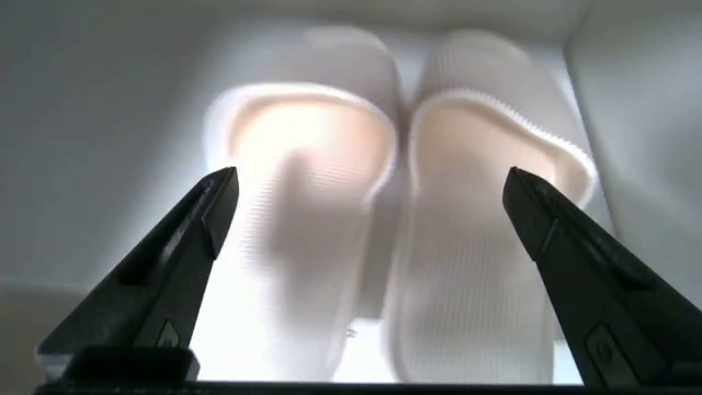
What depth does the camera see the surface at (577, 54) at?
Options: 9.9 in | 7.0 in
9.9 in
